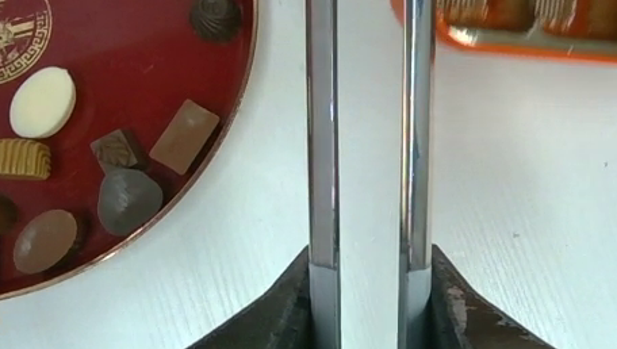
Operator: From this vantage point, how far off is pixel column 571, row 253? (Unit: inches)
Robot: I'd say 12.5 inches.
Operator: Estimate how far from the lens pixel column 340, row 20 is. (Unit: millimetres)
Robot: Around 342 millimetres.
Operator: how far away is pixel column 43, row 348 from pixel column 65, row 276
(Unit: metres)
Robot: Estimated: 0.052 metres.
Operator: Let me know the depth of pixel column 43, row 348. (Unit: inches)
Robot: Pixel column 43, row 348 sits about 12.7 inches away.
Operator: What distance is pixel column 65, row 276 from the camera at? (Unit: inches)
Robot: Around 11.8 inches.
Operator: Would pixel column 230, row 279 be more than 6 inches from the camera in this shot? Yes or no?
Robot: Yes.
